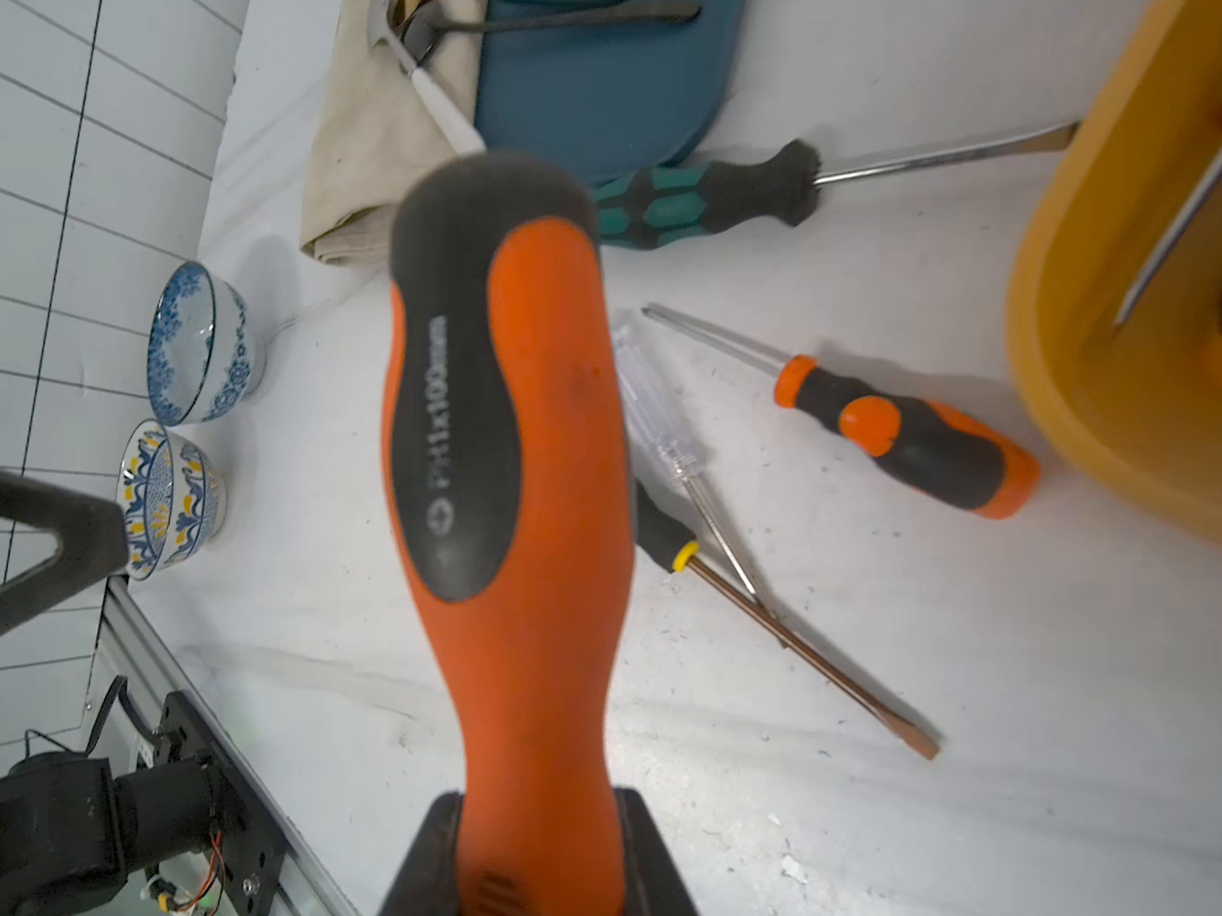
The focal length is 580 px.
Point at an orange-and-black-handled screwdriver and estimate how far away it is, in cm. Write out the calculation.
Location: (510, 504)
Endpoints: (413, 594), (630, 573)
Apparent size = √((630 − 413)² + (594 − 573)²) = 218 px
True size ≈ 2.6 cm
Distance = focal length × true size ÷ apparent size = 580 × 2.6 ÷ 218 = 6.9 cm
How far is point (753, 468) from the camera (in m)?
0.23
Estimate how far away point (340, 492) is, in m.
0.40
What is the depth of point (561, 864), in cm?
6.8
